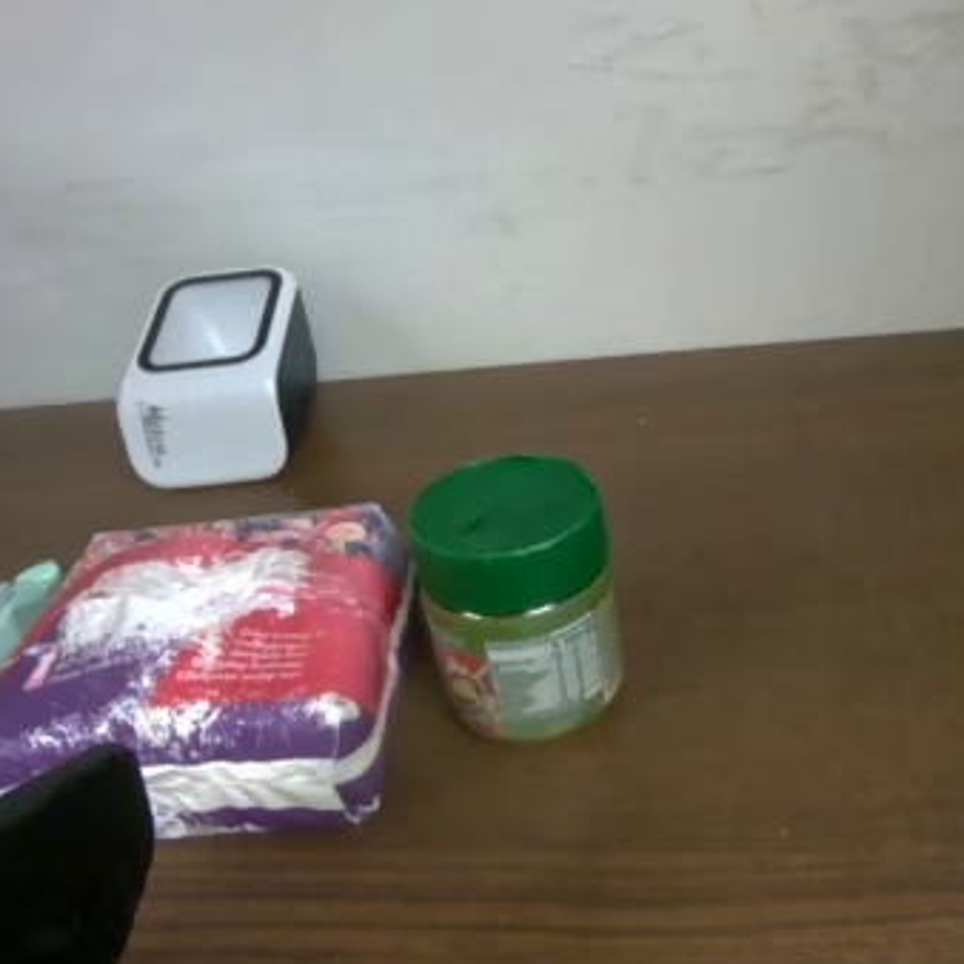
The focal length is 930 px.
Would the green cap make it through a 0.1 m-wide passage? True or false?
true
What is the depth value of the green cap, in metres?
0.306 m
